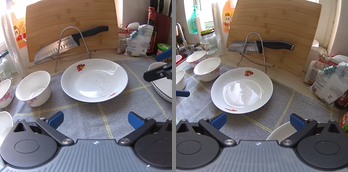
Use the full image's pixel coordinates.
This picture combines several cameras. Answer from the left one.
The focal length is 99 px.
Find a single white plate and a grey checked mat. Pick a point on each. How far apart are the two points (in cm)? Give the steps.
Single white plate: at (94, 80), depth ≈ 28.3 cm
Grey checked mat: at (92, 119), depth ≈ 20.2 cm
Offset across the image ≈ 8.7 cm
Depth offset = 28.3 − 20.2 = 8.1 cm
Total distance = √(offset across the image² + depth offset²) = √(8.7² + 8.1²) = 11.9 cm
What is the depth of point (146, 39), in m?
0.346
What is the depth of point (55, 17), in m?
0.263
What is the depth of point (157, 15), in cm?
29.5
